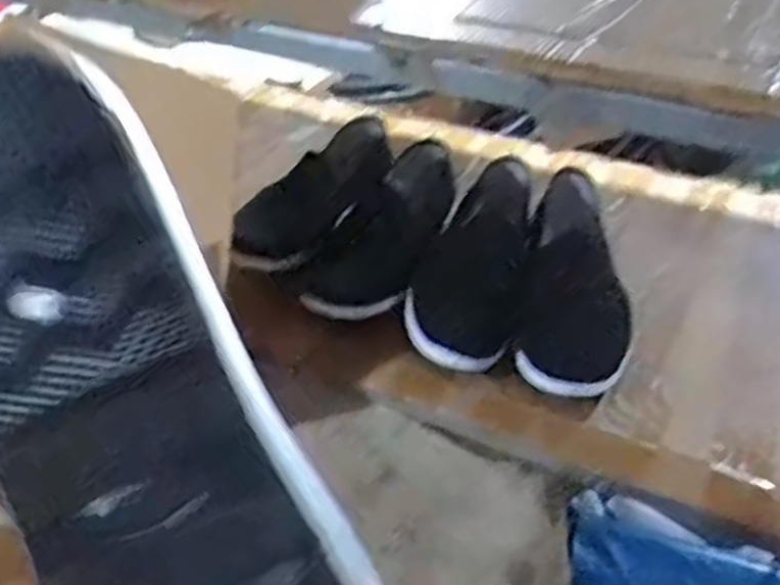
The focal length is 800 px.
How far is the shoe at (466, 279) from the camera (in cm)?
73.2
